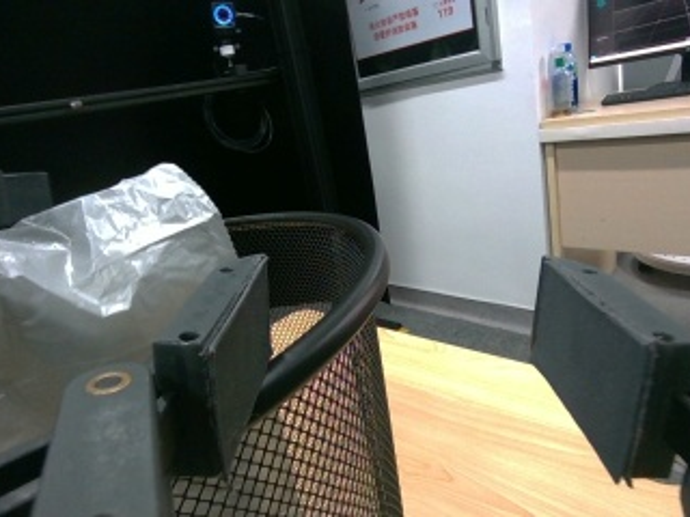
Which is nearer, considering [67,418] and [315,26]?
[67,418]

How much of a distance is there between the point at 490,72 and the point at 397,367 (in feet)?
3.94

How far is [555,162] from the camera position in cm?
144.4

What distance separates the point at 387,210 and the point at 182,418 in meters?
1.92

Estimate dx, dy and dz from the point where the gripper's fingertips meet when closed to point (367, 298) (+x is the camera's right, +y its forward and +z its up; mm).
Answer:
(-6, 36, -4)

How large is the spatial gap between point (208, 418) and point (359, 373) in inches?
4.19

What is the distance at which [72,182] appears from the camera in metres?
1.28

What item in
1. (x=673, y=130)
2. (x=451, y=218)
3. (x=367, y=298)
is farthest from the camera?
(x=451, y=218)

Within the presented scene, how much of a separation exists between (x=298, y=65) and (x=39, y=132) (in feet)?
2.60

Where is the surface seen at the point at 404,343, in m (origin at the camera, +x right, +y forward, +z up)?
(0.081, 0.634, -0.116)

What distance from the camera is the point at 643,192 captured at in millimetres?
1294

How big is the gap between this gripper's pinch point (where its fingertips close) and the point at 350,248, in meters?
0.10

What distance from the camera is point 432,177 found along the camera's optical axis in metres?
1.76

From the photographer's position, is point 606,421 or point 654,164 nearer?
point 606,421

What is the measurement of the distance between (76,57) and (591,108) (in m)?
1.50

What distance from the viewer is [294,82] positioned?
1588 millimetres

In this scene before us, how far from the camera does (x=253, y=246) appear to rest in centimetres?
27.2

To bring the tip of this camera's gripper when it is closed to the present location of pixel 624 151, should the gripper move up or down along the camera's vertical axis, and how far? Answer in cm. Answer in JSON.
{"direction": "up", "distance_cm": 31.0}

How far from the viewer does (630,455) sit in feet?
0.23

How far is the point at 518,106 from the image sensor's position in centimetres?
143.8

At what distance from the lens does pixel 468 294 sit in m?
1.85

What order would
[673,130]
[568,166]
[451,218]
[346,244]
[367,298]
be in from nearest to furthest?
[367,298] → [346,244] → [673,130] → [568,166] → [451,218]

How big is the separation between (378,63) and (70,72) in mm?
990

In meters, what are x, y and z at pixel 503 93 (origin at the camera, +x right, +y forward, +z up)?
(0.500, 1.454, 0.520)

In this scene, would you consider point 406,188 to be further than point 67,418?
Yes

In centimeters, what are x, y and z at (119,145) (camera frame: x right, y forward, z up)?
(-64.2, 135.6, 32.3)

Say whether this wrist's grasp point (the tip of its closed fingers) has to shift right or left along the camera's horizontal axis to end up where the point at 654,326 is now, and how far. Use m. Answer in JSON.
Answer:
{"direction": "right", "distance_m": 0.031}
